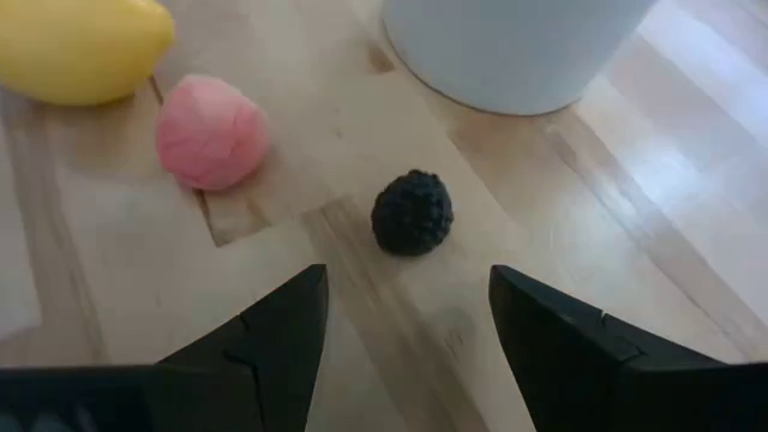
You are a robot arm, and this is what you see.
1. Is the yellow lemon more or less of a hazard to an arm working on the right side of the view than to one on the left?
less
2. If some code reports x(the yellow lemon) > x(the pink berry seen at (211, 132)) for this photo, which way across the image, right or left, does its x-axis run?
left
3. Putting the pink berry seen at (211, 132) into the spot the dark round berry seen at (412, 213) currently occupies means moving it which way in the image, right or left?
right
